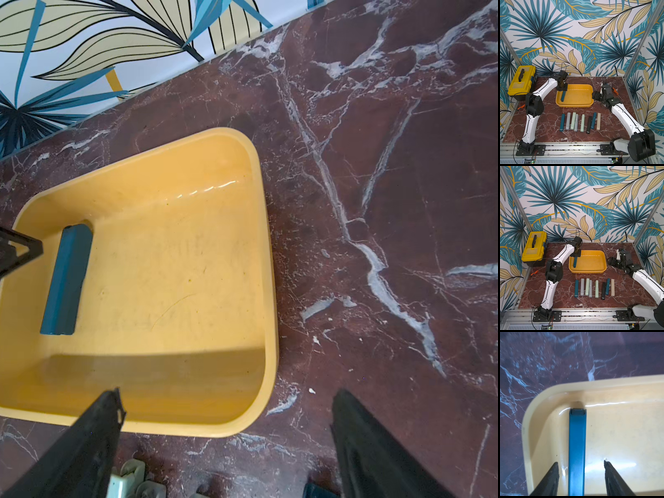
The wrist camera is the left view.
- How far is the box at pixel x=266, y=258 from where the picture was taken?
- 219 millimeters.
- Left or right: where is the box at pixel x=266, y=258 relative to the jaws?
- Right.
